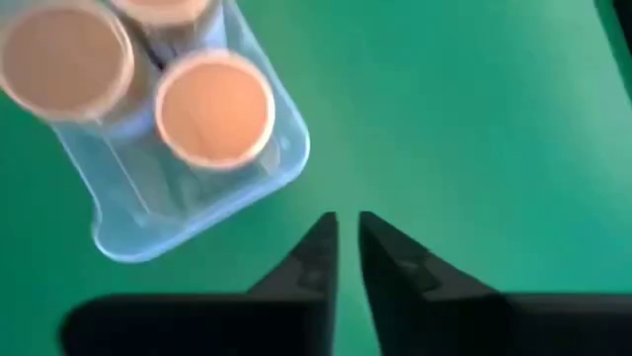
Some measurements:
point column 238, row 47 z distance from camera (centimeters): 28.4
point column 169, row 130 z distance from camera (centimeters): 16.6
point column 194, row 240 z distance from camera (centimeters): 26.9
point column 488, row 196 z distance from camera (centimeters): 31.9
